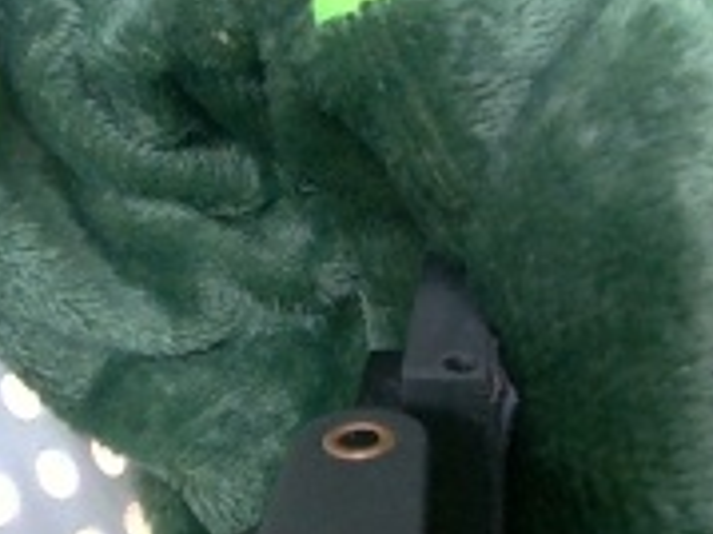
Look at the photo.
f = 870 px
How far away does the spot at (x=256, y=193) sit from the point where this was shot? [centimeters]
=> 15.1 centimeters.
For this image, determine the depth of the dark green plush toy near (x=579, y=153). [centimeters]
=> 7.5 centimeters.
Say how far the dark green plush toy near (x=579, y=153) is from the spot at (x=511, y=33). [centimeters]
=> 1.4 centimeters.
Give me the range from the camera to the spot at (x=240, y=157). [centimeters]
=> 15.1 centimeters.
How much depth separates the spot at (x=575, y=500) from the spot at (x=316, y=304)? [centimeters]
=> 7.3 centimeters.
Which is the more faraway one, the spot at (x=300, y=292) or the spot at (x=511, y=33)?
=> The spot at (x=300, y=292).
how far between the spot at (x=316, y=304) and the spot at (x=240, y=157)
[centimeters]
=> 2.8 centimeters.
